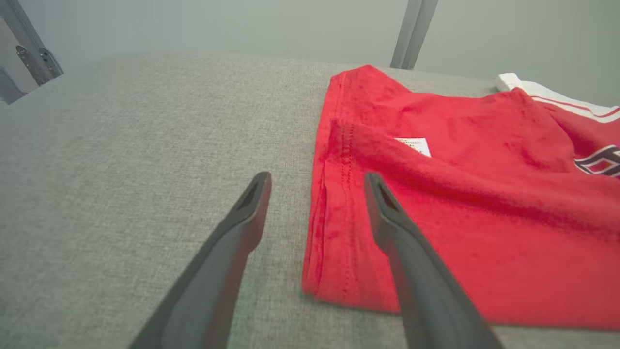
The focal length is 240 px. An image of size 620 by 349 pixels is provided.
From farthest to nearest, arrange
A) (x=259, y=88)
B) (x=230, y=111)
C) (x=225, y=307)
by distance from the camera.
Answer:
(x=259, y=88)
(x=230, y=111)
(x=225, y=307)

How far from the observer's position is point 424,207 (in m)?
0.147

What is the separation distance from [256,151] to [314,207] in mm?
67

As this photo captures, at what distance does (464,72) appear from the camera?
64.3 centimetres

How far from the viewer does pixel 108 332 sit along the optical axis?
3.89 inches

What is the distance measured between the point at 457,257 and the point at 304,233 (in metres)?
0.085

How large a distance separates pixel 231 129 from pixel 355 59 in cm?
52.8

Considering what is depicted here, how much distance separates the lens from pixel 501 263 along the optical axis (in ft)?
0.407

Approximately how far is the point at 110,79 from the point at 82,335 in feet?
0.879

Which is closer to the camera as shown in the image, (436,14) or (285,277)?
(285,277)

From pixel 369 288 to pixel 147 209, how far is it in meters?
0.135

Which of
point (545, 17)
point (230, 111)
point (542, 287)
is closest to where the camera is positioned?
point (542, 287)

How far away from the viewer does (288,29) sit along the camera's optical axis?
0.578 metres

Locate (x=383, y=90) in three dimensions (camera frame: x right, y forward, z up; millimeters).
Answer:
(66, 213, 67)

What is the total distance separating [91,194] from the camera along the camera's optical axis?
5.72 inches

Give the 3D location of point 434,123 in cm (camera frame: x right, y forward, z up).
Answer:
(10.8, 20.4, 3.6)

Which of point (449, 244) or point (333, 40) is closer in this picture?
point (449, 244)

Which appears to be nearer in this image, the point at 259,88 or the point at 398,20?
the point at 259,88

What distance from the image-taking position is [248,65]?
0.292 metres

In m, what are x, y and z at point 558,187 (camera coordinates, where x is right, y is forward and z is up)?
(0.168, 0.152, -0.016)

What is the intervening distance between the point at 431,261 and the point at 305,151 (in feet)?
0.424

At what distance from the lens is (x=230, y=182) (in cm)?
15.7

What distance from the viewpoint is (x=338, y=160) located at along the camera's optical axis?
165 millimetres
